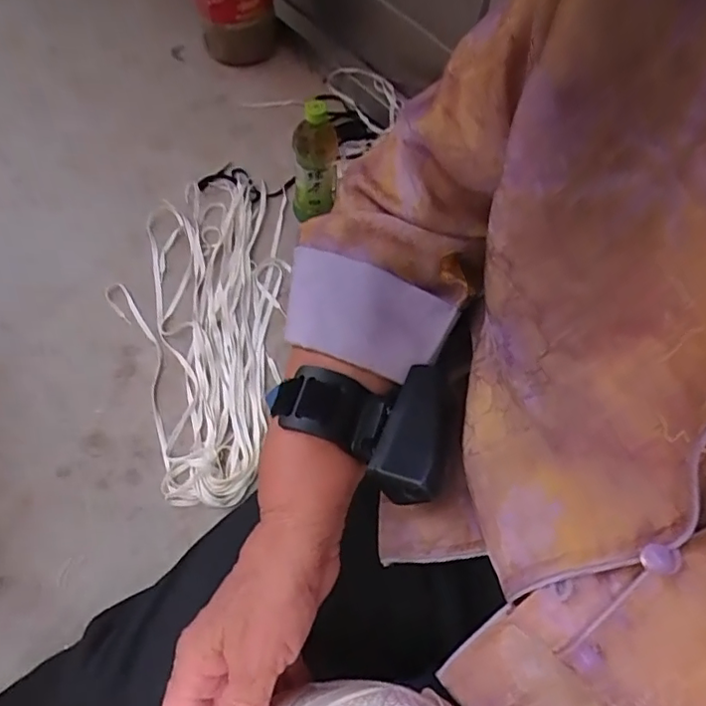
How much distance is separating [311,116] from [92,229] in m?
0.463

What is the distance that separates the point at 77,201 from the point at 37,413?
39.7 centimetres

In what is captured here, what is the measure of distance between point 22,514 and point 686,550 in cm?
77.1

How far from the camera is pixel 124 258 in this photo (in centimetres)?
92.3

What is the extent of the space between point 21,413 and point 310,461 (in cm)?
67.5

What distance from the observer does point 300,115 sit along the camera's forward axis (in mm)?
1311

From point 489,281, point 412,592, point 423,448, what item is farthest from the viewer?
point 412,592

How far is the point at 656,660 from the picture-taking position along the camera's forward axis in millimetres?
195

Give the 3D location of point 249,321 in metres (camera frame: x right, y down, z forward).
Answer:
(-0.165, -0.050, 0.919)

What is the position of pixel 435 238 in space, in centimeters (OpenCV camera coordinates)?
(4.4, -6.2, 31.1)

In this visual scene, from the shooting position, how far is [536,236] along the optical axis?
225 millimetres

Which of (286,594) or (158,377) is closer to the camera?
(286,594)

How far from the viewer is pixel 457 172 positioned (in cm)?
27.2

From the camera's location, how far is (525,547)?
0.242 metres

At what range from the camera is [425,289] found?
0.323 m

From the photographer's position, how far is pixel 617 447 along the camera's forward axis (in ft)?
0.726

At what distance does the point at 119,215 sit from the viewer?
1037 millimetres

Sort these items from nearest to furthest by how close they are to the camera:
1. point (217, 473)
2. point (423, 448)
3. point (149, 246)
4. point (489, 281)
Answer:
point (489, 281)
point (423, 448)
point (217, 473)
point (149, 246)

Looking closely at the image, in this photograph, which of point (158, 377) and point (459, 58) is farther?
point (158, 377)

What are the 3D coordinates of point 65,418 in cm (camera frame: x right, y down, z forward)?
(-39.8, 9.0, 80.3)

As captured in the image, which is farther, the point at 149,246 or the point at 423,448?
the point at 149,246

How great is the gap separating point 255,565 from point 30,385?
0.678 meters

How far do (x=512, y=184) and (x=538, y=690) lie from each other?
0.815 ft
